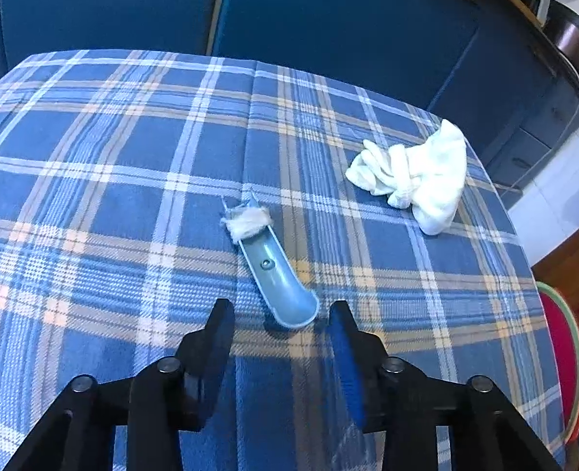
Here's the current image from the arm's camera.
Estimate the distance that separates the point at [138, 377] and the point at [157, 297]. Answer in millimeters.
Around 56 mm.
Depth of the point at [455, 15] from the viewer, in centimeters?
36.9 cm, roughly.
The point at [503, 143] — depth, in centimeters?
The depth is 69.7 cm.
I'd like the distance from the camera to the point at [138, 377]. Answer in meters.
The point at [138, 377] sits about 0.069 m away.
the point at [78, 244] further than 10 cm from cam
Yes.
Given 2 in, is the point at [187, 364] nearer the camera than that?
No.
